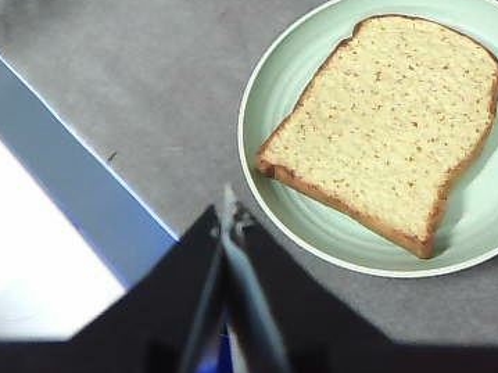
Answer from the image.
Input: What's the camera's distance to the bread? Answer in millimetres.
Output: 382
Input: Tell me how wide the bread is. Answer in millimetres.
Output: 108
